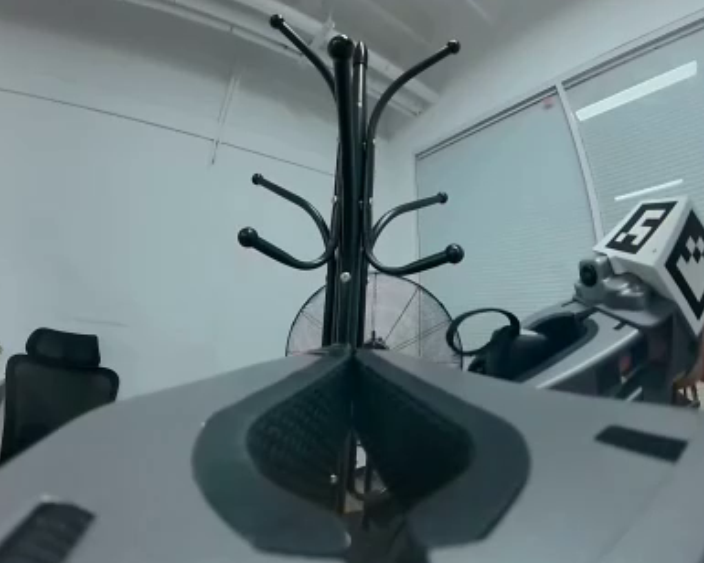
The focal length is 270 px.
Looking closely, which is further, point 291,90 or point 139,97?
point 291,90

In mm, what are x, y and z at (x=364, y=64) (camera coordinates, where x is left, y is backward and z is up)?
(-22, -370, 359)

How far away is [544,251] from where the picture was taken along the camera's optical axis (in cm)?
116.8

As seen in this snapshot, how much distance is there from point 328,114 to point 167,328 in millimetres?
1777

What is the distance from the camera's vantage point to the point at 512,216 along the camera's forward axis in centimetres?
129.6

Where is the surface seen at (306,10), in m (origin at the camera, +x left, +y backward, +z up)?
(0.344, -1.395, 1.956)

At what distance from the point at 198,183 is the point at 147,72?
0.825 m

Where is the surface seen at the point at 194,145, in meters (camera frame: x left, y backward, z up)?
(0.917, -1.326, 0.751)

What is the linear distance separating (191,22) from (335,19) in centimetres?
109.3

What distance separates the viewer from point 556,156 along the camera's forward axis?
1078mm

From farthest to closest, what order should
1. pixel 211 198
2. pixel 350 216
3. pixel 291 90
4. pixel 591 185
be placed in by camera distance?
pixel 291 90
pixel 211 198
pixel 591 185
pixel 350 216

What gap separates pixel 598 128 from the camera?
0.886 metres

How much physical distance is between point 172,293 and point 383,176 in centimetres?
159.0

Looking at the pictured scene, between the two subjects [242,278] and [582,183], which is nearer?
[582,183]

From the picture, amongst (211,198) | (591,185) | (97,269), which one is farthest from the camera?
(211,198)

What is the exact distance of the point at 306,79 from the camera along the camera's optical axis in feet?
5.633

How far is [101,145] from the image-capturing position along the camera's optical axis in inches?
40.91

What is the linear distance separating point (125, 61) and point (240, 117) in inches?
33.21

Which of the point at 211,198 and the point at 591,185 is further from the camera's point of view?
the point at 211,198

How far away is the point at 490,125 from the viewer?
53.90 inches

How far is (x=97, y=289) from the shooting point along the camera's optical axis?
3.533ft

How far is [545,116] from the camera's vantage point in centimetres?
109.4

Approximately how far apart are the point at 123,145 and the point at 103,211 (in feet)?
1.250
